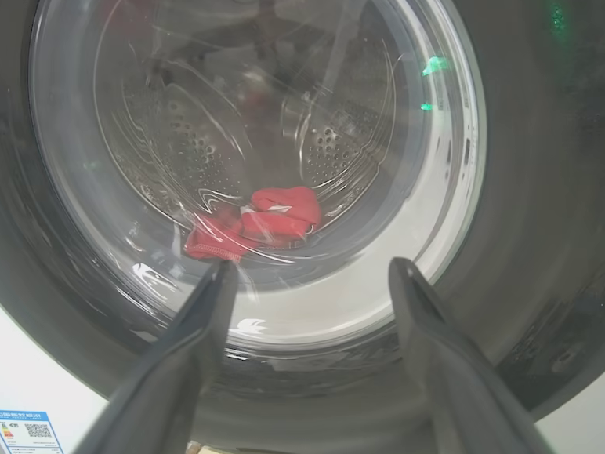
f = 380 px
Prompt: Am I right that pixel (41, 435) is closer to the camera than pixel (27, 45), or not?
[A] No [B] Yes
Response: A

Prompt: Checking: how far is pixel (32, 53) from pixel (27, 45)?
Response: 0.6 centimetres.

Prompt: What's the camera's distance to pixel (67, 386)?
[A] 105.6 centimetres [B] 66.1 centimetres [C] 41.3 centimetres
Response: C

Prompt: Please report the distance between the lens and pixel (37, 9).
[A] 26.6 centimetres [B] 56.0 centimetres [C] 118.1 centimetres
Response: A

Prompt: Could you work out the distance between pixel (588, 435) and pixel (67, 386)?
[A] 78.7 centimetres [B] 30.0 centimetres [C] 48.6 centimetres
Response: A

